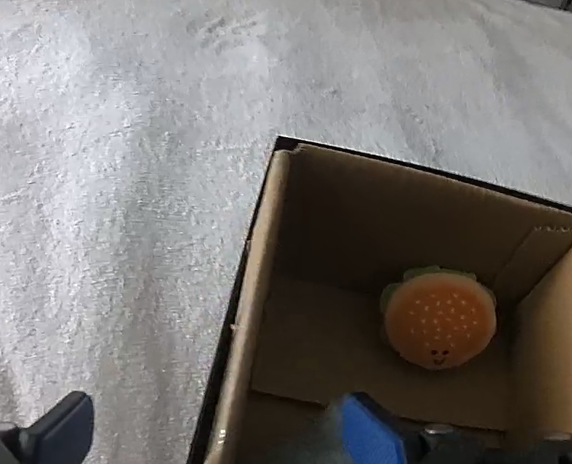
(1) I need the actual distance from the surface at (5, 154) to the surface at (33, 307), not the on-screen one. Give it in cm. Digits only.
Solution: 13.3
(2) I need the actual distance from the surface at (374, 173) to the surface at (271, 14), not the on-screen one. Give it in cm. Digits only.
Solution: 31.9
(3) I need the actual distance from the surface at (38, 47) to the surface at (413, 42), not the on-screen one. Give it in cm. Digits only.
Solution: 33.6
